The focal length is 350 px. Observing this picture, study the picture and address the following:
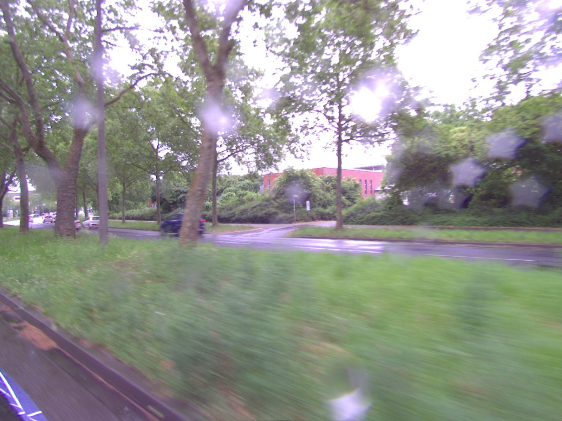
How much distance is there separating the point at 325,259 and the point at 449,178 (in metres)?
22.5

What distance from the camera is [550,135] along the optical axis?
21823 mm

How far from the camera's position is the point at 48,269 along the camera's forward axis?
7572 mm

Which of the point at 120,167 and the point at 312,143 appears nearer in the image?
the point at 312,143

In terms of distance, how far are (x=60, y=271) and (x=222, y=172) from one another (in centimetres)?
2744

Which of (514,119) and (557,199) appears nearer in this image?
(514,119)

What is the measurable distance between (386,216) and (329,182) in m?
15.7

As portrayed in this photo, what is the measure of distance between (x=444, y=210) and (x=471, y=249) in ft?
44.7

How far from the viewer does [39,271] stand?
669 cm

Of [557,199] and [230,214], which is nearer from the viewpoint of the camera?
[557,199]

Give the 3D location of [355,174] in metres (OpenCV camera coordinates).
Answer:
(10.45, -4.88, 48.96)

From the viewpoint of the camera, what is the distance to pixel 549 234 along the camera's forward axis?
1416 centimetres

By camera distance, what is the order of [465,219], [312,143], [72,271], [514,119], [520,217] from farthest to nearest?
[312,143] > [465,219] > [520,217] > [514,119] > [72,271]

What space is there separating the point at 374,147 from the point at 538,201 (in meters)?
11.7

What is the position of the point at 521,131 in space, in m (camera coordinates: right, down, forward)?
(12.54, -4.04, 18.14)

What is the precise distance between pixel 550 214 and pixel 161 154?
36.4 meters

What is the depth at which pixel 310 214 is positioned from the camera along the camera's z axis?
3339 centimetres

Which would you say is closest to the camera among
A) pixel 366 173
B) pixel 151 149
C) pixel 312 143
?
pixel 312 143

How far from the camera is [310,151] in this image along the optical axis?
80.8 ft

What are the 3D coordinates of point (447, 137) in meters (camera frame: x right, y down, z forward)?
(8.84, -3.80, 18.48)

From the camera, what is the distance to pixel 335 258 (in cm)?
719

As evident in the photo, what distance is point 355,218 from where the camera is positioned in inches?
1064

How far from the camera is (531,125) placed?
18.1 metres
